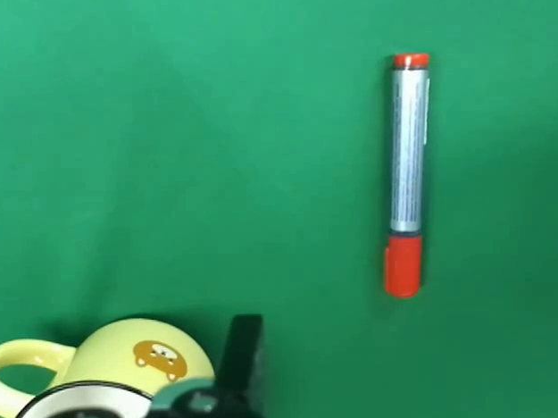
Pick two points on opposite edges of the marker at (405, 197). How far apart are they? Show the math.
Actual size ~ 12.7 cm
Endpoints: (402, 298), (411, 54)
Apparent size = sqrt((411 - 402)**2 + (298 - 54)**2) = 244 px
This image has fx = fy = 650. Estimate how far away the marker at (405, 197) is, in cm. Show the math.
Distance from the camera = focal length * actual size / apparent size = 650 * 12.7 / 244 = 33.8 cm
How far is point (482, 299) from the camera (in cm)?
37.7
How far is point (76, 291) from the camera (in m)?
0.377
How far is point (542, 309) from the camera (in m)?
0.379
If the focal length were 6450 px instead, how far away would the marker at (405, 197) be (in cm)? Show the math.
Distance from the camera = focal length * actual size / apparent size = 6450 * 12.7 / 244 = 335.7 cm
